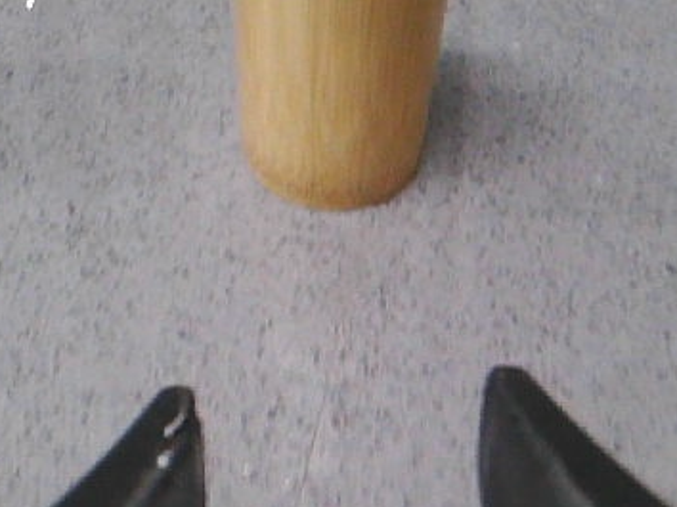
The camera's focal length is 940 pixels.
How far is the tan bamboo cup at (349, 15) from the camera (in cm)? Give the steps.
Real span ≈ 7.3 cm
Opposite edges: (234, 15), (442, 15)
Apparent span = 442 - 234 = 208 px
Distance = focal length × real span / apparent span = 940 × 7.3 / 208 = 33.0 cm
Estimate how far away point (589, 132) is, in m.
0.426
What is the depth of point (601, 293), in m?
0.365
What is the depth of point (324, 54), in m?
0.320
